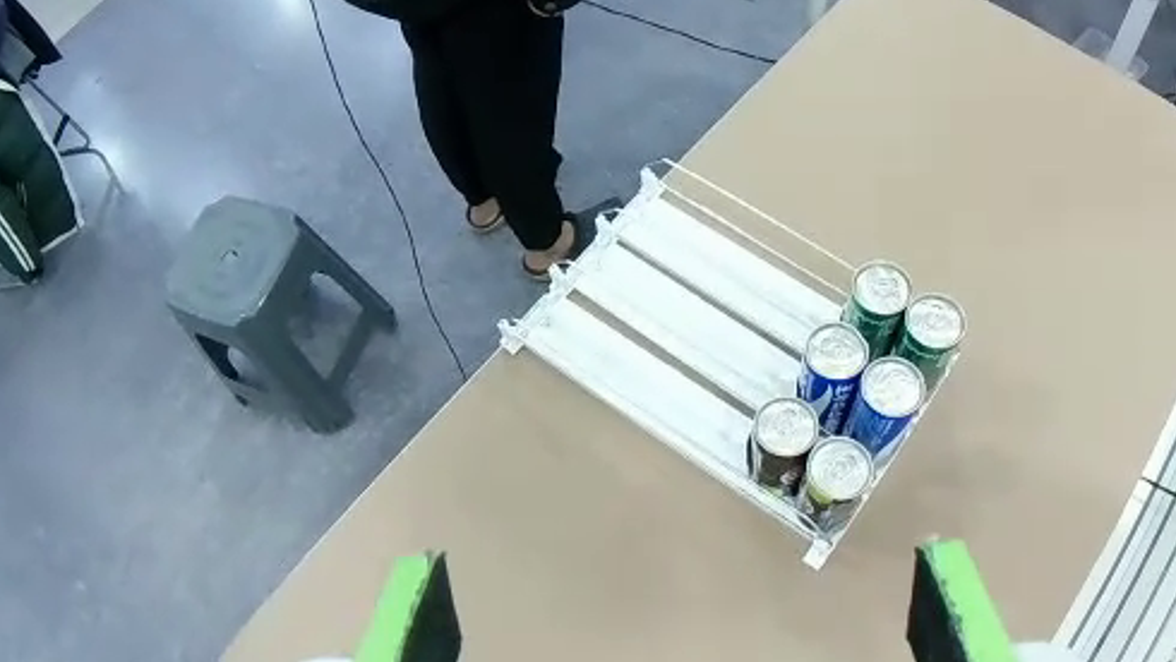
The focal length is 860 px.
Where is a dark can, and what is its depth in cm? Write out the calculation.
Position in the image: (786, 425)
Opposite edges: (751, 434), (808, 453)
Size in pixels = √((808 − 751)² + (453 − 434)²) = 60 px
Real size ≈ 4.7 cm
Distance from the camera = focal length × real size ÷ size in pixels = 860 × 4.7 ÷ 60 = 67.4 cm
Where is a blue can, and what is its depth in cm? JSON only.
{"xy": [891, 394], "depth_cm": 66.4}
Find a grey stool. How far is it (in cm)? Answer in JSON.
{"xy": [246, 262], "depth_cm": 147.5}
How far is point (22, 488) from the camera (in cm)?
167.1
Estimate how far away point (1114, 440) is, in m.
0.779
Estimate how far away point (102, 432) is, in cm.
175.1
